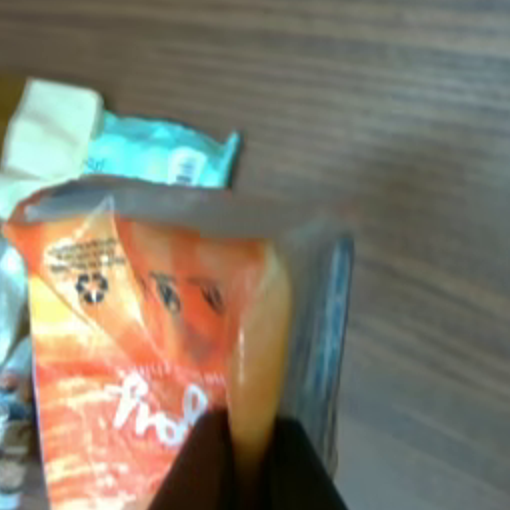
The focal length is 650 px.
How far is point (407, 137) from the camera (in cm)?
29.2
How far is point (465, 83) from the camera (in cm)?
28.4
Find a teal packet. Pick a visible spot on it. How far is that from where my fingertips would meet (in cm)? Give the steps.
Where the fingertips would meet: pixel (257, 449), depth ≈ 9.5 cm
Teal packet: pixel (151, 151), depth ≈ 31.4 cm
Ahead = object depth - fingertip depth = 31.4 - 9.5 = 21.9 cm
Right of the fingertips ≈ -5.2 cm
Down from the fingertips ≈ -6.4 cm
Total distance = √(ahead² + right² + down²) = √(21.9² + (-5.2)² + (-6.4)²) = 23.4 cm
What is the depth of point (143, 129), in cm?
32.1
